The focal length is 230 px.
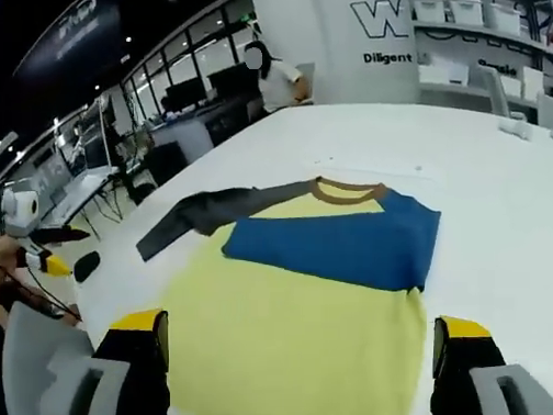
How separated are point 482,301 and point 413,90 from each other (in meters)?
2.54

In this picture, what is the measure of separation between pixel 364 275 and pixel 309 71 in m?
2.15

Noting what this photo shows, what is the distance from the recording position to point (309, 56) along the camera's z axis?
2.07m

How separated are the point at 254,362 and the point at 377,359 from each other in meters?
0.12

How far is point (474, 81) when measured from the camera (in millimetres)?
1422

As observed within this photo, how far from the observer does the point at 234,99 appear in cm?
217.9

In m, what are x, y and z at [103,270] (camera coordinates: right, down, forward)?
(-0.400, 0.140, 0.408)

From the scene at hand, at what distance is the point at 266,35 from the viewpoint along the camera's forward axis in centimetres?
208.9

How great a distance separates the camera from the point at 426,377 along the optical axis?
13.4cm

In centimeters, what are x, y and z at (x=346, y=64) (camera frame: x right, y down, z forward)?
(74.1, -161.0, 214.3)

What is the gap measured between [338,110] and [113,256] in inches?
36.72

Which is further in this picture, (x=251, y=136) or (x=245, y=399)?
(x=251, y=136)

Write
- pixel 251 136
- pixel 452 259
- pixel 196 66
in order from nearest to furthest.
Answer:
pixel 452 259, pixel 251 136, pixel 196 66

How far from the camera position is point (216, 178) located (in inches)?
23.73

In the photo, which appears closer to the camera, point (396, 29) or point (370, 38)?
point (396, 29)

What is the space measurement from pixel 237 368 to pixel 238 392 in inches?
1.12

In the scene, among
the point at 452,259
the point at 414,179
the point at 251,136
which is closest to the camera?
the point at 452,259

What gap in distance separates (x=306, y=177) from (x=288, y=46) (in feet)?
7.60

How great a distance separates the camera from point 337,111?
34.25 inches

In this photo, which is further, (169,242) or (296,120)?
(296,120)

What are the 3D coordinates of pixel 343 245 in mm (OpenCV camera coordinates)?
(89, 50, 295)

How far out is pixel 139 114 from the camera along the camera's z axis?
510.9cm

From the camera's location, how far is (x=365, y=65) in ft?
6.71
